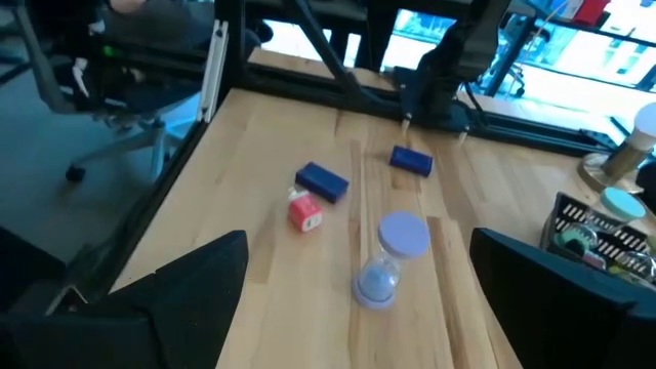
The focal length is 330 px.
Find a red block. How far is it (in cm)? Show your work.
Pixel: (305, 213)
Opposite edges: (289, 190), (314, 227)
Apparent size = √((314 − 289)² + (227 − 190)²) = 45 px
Physical size ≈ 5.2 cm
Distance = focal length × physical size ÷ apparent size = 330 × 5.2 ÷ 45 = 38.1 cm
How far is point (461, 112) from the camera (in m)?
0.611
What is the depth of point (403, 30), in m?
3.306
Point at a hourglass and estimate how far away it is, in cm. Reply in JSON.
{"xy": [390, 259], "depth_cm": 28.3}
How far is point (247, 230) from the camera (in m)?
0.368
